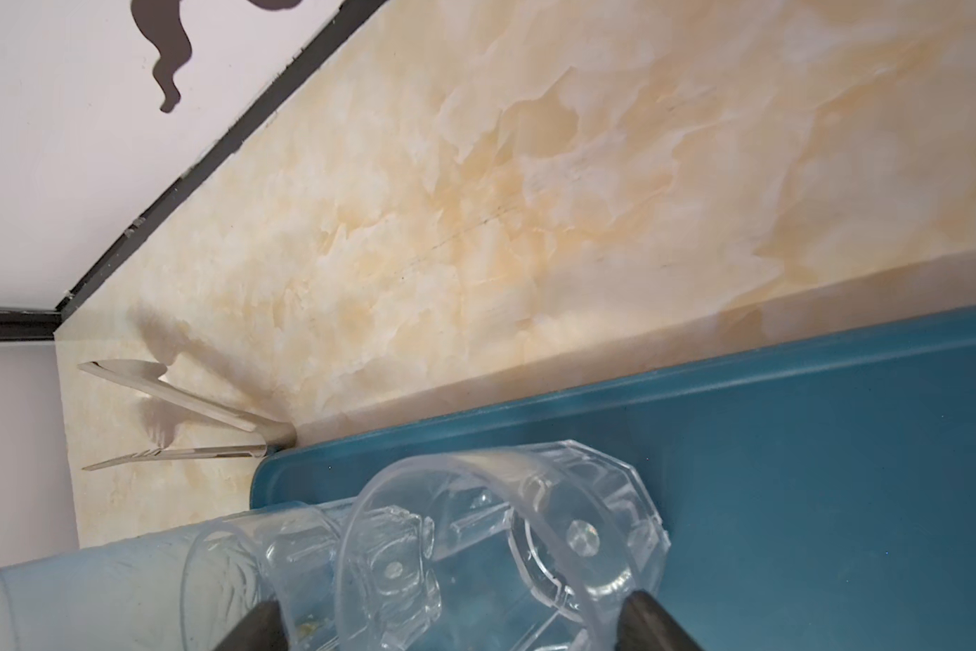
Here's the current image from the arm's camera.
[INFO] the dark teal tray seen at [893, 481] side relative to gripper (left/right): Right.
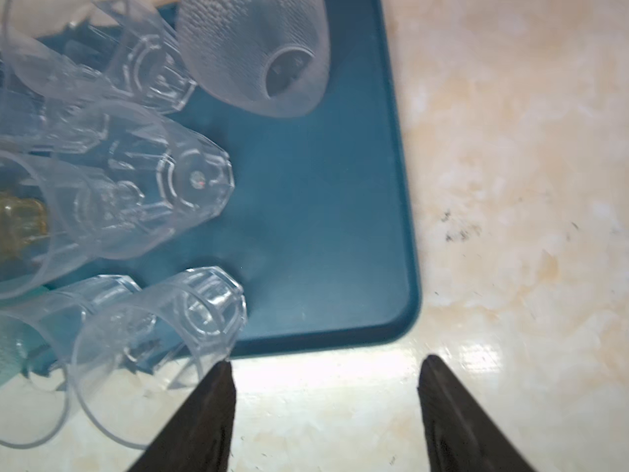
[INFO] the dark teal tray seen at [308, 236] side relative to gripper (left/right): Left.
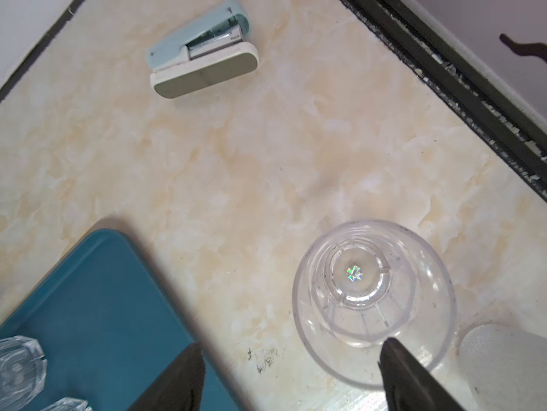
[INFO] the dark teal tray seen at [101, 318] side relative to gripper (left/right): Left.
